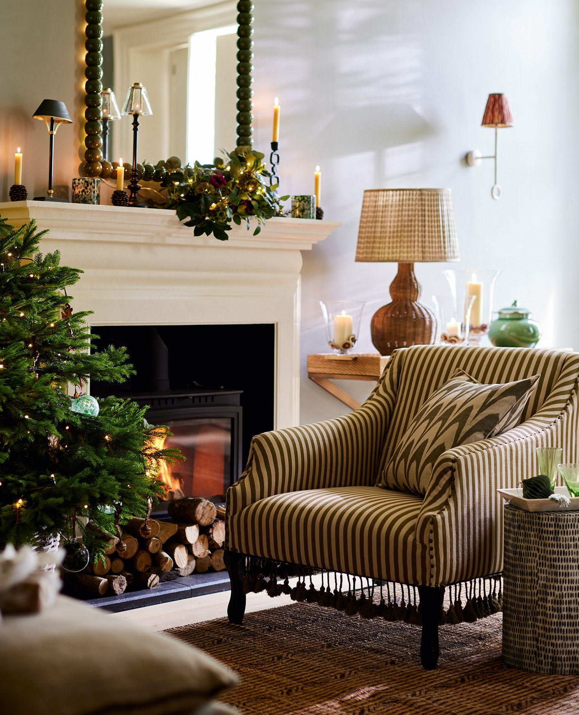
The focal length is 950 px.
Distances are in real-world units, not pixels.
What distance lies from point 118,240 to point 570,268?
3.16m

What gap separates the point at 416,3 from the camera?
15.1ft

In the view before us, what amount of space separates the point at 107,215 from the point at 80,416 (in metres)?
0.82

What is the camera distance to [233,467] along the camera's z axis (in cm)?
383

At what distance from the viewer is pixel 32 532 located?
8.41 ft

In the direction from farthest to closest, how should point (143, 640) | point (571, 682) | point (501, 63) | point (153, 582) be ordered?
1. point (501, 63)
2. point (153, 582)
3. point (571, 682)
4. point (143, 640)

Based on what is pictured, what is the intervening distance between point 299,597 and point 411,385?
82cm

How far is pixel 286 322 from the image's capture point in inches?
156

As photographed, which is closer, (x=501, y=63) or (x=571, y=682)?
(x=571, y=682)

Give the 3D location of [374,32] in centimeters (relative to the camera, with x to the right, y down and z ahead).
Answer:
(40, -152, 444)

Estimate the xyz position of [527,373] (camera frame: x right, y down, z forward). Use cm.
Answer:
(72, 5, 288)

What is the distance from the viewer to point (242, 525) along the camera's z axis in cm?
273

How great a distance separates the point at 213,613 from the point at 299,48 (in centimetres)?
246

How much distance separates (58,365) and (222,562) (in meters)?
1.16

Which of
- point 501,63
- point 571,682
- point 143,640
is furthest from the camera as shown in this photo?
point 501,63

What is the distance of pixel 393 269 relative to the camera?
4527 mm

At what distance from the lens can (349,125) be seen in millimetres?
4332

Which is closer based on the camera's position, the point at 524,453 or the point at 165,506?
the point at 524,453

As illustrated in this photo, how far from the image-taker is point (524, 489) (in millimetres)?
2434

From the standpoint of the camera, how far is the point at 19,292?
8.75ft

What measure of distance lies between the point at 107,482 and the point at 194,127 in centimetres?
172

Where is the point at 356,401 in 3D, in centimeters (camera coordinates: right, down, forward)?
(31, 20, 433)

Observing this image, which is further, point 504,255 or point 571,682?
point 504,255
